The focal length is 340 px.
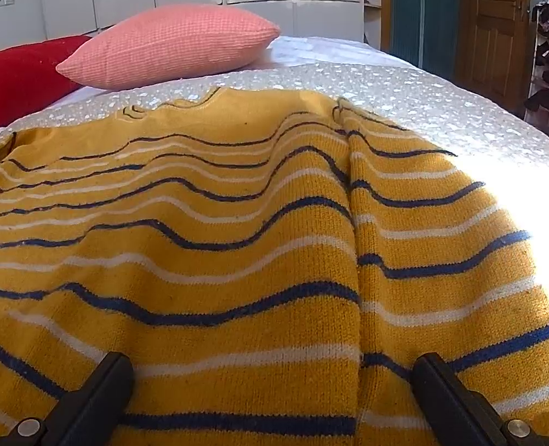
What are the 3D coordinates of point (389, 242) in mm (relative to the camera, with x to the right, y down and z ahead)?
(49, 8, 139)

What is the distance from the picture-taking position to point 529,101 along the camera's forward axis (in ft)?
5.320

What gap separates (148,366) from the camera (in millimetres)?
100

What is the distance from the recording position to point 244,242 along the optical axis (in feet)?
0.492

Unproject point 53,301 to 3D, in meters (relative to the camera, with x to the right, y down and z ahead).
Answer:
(-0.094, 0.031, 0.118)

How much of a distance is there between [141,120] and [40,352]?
0.290 meters

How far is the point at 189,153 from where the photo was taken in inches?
9.07

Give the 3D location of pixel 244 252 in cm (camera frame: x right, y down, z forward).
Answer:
(-1.3, 1.3, 14.3)

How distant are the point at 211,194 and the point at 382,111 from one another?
0.771ft

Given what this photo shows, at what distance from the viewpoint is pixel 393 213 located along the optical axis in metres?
0.152

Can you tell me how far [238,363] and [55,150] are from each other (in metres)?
0.341

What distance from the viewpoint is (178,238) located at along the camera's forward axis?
0.501ft

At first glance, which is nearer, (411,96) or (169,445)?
(169,445)

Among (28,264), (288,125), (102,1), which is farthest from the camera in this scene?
(102,1)

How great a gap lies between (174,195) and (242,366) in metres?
0.112

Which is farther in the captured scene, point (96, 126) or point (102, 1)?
point (102, 1)

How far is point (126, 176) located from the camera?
0.713ft

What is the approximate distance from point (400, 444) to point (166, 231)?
0.430 ft

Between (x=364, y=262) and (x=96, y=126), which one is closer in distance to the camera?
(x=364, y=262)

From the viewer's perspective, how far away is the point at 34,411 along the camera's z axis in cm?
7.7

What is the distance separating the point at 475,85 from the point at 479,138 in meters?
2.807

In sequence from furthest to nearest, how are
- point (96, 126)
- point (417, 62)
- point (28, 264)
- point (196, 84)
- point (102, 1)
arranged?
point (417, 62), point (102, 1), point (196, 84), point (96, 126), point (28, 264)

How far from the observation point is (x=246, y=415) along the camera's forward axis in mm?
80
